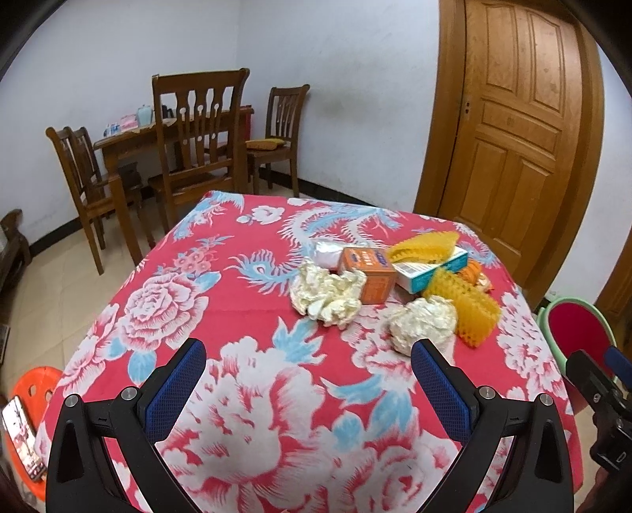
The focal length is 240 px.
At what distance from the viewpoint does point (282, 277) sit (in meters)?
0.284

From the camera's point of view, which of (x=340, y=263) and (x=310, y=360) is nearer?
(x=310, y=360)

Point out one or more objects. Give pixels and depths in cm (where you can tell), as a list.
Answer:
- bin [577,332]
- orange box [369,268]: 23.0 cm
- wooden table [134,142]: 74.5 cm
- phone [20,438]
- orange stool [36,395]
- red floral tablecloth [253,316]: 23.4 cm

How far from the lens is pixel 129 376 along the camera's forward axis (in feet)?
0.526

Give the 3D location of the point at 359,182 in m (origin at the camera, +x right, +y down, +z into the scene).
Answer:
(0.337, -0.597, 1.575)

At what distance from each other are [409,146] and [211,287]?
1386 mm

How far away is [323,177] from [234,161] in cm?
88.8

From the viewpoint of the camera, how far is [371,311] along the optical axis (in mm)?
247

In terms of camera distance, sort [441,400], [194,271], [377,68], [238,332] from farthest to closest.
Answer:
1. [377,68]
2. [194,271]
3. [238,332]
4. [441,400]

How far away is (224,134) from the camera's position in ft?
3.215

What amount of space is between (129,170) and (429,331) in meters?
2.149

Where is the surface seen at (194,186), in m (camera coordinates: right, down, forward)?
(-0.518, -0.376, 0.958)

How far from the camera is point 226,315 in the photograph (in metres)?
0.231

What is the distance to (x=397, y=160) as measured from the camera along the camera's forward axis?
51.28 inches

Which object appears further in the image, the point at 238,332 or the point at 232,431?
the point at 238,332

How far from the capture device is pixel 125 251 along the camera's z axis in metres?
1.322

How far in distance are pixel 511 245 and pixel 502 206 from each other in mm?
250

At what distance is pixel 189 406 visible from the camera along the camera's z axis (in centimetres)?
15.3
